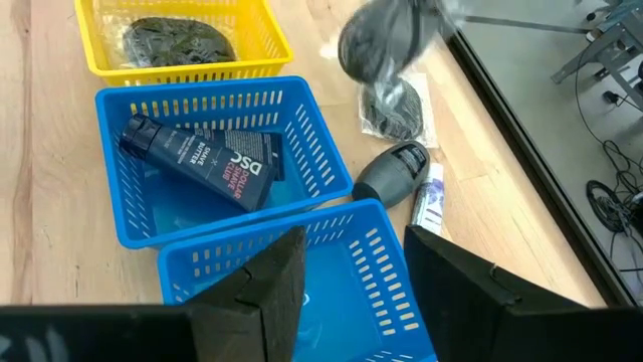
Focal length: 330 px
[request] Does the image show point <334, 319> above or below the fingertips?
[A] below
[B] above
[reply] A
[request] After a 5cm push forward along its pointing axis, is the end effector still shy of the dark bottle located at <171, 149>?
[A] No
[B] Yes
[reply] B
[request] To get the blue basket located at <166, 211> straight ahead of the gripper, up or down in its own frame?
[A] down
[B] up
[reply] A
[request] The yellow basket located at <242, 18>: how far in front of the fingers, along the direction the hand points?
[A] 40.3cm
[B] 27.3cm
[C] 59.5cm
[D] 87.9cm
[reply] B
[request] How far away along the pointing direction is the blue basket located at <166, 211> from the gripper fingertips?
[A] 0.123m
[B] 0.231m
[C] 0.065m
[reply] A
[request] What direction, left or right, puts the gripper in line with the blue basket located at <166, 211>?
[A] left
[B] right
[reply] A
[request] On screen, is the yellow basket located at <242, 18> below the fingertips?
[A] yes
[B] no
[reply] B
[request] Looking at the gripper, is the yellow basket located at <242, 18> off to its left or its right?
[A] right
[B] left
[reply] B
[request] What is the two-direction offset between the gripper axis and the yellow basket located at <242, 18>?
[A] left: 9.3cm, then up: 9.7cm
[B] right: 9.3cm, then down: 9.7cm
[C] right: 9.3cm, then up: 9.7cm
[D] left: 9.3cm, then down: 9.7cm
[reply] A
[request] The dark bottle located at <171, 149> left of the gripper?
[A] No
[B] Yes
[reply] B
